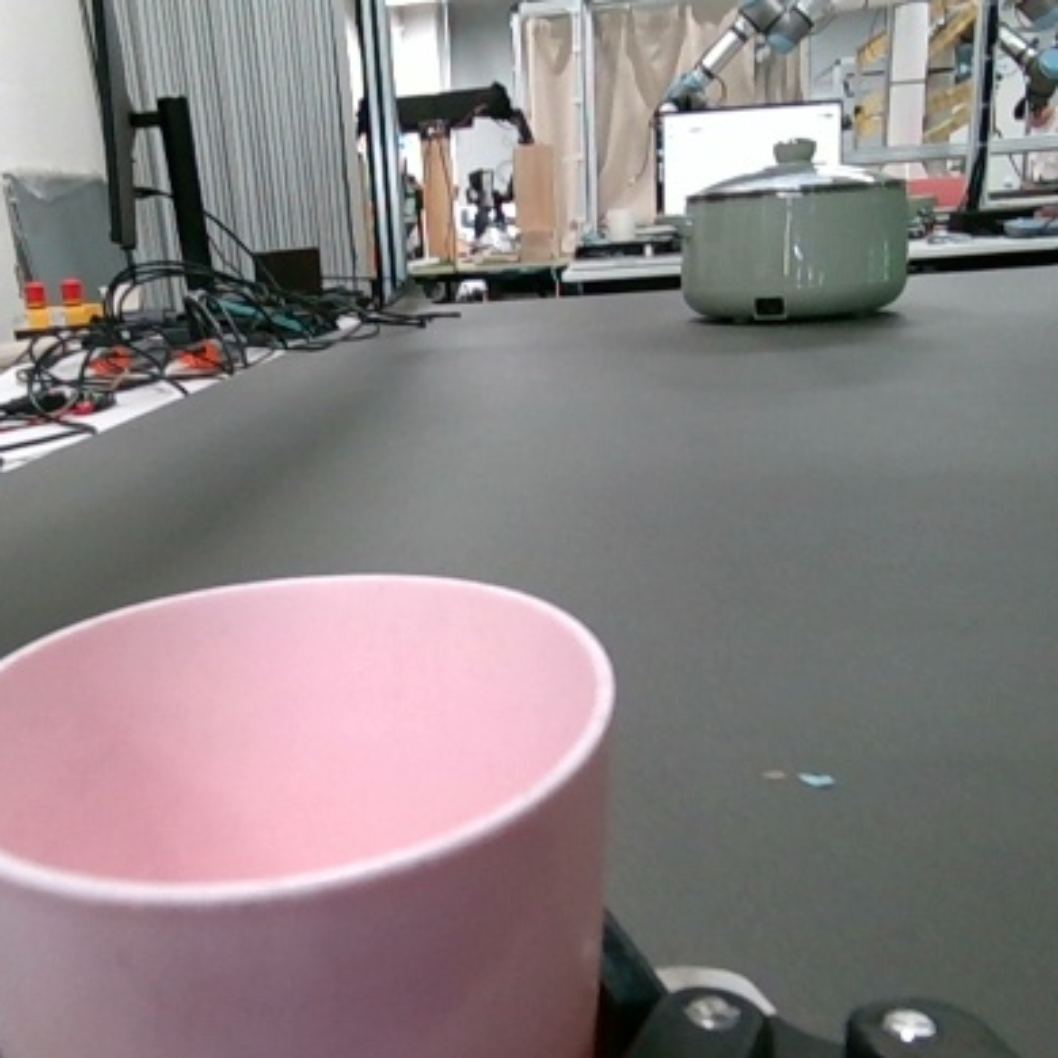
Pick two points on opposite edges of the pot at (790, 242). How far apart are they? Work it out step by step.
Actual size ≈ 23.3 cm
Edge pixels: (685, 235), (907, 226)
Apparent size = √((907 − 685)² + (235 − 226)²) = 222 px
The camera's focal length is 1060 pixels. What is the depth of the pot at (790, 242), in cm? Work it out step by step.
Depth = focal length × actual size ÷ apparent size = 1060 × 23.3 ÷ 222 = 111.3 cm
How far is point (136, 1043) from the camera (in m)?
0.088
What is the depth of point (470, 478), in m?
0.553
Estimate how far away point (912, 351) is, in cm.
87.5
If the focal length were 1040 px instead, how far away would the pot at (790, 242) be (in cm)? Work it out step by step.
Depth = focal length × actual size ÷ apparent size = 1040 × 23.3 ÷ 222 = 109.2 cm
